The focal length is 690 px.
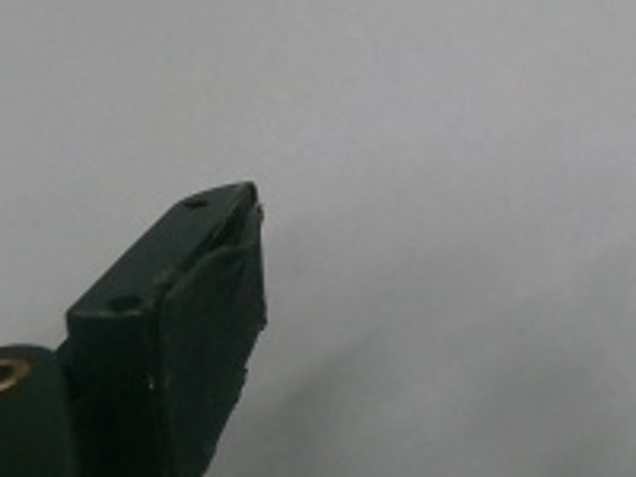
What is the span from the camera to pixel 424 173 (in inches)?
5.61

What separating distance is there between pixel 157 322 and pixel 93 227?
7.4cm

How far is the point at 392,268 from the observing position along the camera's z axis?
13.1 centimetres

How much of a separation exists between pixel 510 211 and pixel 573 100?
37mm

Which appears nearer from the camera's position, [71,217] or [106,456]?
[106,456]

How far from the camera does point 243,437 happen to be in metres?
0.116

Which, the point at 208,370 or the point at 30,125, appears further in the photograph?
the point at 30,125

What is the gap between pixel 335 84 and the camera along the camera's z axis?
0.157 meters

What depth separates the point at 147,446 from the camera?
7.3 cm

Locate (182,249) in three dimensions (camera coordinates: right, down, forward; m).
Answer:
(-0.015, 0.001, 0.081)

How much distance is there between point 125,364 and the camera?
0.233 feet

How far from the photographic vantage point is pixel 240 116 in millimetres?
152

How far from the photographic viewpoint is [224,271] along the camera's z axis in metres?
0.084

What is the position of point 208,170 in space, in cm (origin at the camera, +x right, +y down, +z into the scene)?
(-2.2, -1.4, 14.5)

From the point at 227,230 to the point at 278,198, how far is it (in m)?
0.052

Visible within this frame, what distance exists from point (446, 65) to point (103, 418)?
4.58 inches

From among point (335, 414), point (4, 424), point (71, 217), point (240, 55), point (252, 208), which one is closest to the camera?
point (4, 424)

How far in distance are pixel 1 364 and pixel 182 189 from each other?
0.241 feet

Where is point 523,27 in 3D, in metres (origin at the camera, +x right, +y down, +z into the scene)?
(0.052, -0.054, 0.166)

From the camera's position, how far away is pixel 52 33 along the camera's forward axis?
6.56 inches

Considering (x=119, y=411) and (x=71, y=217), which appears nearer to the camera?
(x=119, y=411)

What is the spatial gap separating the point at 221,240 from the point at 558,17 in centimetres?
12.3

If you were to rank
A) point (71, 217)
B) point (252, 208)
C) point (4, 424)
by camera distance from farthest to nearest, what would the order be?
point (71, 217) > point (252, 208) > point (4, 424)
